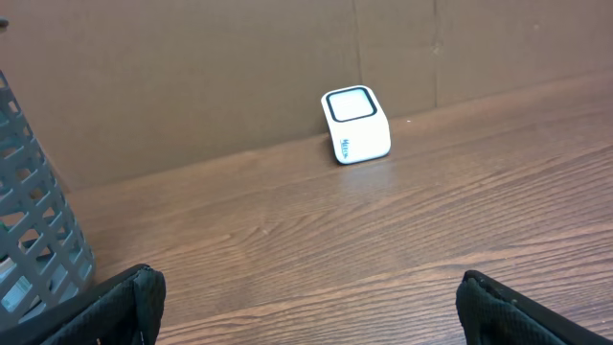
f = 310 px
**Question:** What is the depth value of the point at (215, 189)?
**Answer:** 517 mm

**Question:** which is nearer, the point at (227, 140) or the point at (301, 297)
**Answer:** the point at (301, 297)

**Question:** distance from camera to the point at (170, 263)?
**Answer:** 377 mm

